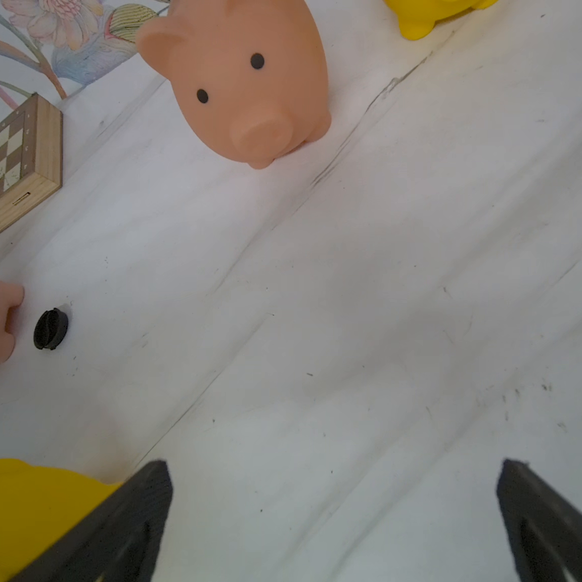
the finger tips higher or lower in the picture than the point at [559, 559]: higher
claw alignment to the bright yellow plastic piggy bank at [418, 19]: right by 5.8 centimetres / up by 13.9 centimetres
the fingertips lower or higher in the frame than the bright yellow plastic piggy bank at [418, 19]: lower
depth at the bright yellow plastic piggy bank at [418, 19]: 23.4 centimetres
